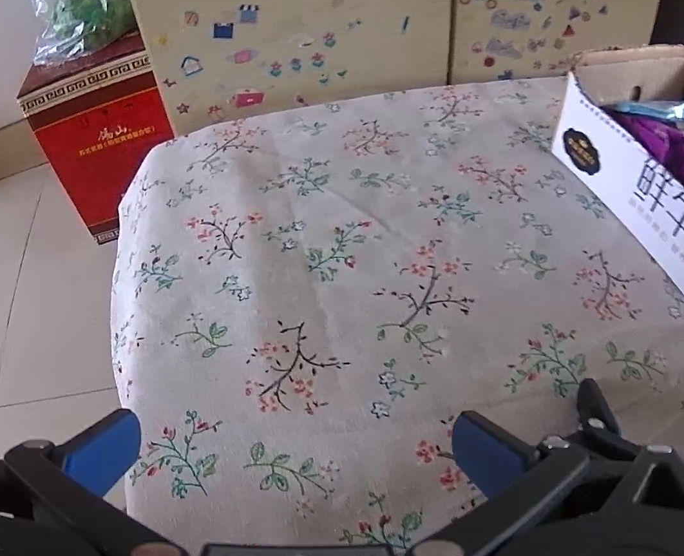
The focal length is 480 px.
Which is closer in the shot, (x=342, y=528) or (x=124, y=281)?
(x=342, y=528)

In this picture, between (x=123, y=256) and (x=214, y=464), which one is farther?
(x=123, y=256)

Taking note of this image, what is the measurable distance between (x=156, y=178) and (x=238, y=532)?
0.917ft

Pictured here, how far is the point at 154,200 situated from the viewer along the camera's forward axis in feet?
1.12

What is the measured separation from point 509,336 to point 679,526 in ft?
0.66

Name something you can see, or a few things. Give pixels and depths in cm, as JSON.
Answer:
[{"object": "sticker-covered cabinet", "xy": [386, 22], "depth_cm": 37.8}]

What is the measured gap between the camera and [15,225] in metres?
0.76

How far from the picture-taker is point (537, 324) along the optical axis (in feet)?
0.84

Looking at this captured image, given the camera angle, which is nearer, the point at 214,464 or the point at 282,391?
the point at 214,464

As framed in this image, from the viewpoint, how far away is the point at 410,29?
0.39 m

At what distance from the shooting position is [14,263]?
2.300ft

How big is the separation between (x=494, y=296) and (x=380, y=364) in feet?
0.27

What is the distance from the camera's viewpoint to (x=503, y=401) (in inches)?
9.03

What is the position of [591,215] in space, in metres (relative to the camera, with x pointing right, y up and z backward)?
(0.179, 0.046, -0.309)

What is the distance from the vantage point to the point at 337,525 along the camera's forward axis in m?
0.20

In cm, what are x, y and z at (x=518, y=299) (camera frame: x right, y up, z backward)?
(10.4, -1.2, -26.9)

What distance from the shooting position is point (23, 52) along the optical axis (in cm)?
69.1

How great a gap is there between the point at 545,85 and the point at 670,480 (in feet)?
1.50
